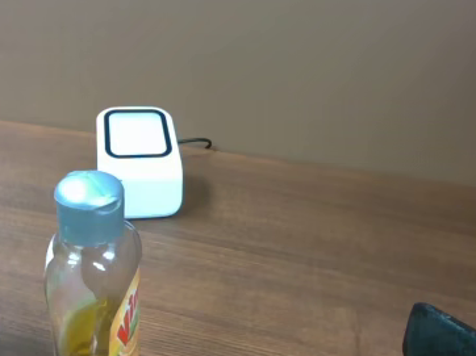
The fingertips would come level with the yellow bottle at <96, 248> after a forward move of 0.091 m.
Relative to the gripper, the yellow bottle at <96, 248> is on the left.
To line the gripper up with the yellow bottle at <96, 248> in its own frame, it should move 0.048 m left and 0.045 m down.
